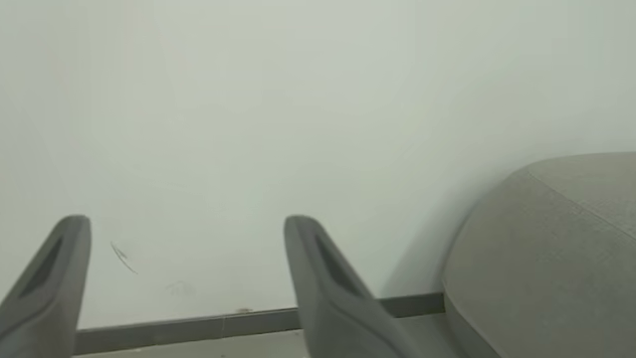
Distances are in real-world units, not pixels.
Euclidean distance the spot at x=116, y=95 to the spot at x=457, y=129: 47.5 centimetres
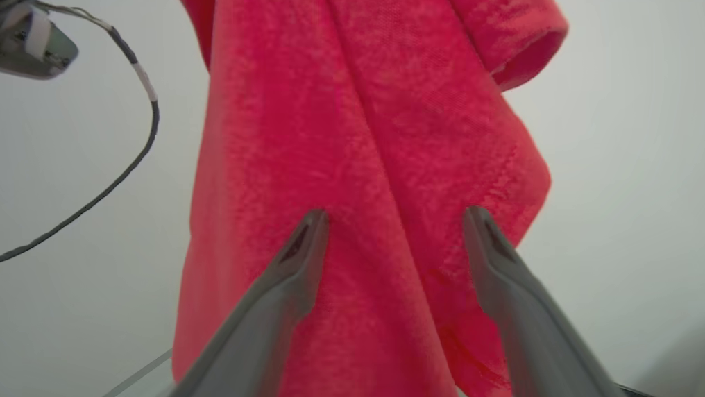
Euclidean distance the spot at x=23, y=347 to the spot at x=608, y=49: 93.2 centimetres
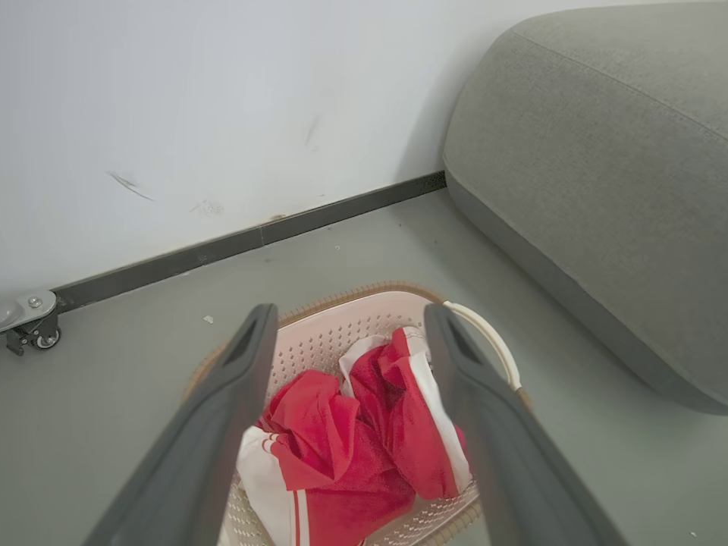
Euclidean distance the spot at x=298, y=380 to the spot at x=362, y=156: 39.5 centimetres
